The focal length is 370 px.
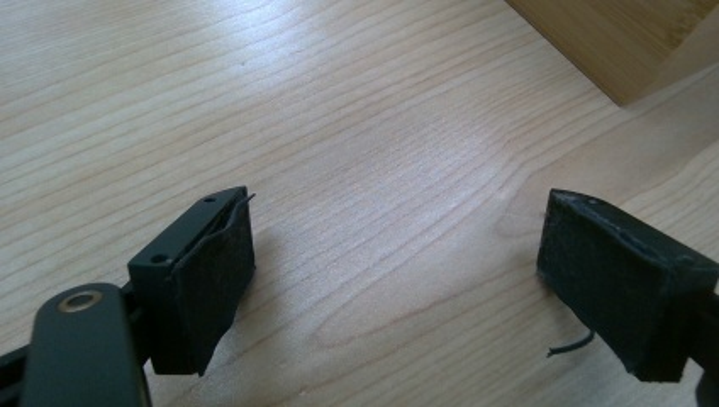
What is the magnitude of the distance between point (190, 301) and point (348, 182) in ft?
0.211

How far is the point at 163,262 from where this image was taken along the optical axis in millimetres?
62

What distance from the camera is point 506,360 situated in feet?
0.306

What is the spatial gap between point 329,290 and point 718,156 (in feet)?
0.439

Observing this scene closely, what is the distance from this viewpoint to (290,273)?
0.341ft

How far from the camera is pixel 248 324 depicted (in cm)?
9.8

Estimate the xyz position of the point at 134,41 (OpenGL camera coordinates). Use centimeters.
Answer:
(-9.0, 6.5, -14.6)

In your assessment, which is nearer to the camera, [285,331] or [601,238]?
[601,238]

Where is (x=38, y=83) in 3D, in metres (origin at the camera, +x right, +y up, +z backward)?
(-0.120, 0.045, -0.136)

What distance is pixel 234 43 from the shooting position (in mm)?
145

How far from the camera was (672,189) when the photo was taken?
115mm

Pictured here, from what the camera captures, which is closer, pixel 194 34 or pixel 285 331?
pixel 285 331

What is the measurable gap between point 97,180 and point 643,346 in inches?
5.82

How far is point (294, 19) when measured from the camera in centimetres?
15.2

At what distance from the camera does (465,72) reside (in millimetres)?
138

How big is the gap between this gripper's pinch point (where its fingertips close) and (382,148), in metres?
0.027

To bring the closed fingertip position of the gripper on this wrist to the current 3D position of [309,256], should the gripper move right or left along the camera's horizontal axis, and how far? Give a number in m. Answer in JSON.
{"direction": "left", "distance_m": 0.025}

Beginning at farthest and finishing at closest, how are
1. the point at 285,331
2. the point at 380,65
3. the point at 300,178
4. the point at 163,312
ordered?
1. the point at 380,65
2. the point at 300,178
3. the point at 285,331
4. the point at 163,312

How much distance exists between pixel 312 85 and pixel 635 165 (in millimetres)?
113

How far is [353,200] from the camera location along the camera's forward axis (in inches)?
4.49

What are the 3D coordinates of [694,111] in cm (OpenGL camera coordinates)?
(11.9, 3.2, -12.9)

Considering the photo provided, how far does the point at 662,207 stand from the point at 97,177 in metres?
0.179

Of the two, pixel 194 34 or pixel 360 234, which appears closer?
pixel 360 234

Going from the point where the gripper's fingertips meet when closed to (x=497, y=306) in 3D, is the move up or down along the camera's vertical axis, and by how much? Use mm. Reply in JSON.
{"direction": "down", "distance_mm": 21}

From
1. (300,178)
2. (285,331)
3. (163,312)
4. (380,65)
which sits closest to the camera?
(163,312)

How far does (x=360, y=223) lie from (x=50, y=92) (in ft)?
0.414

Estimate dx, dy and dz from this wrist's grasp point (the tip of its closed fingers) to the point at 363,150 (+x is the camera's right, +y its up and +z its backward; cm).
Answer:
(-0.9, 2.4, -1.0)
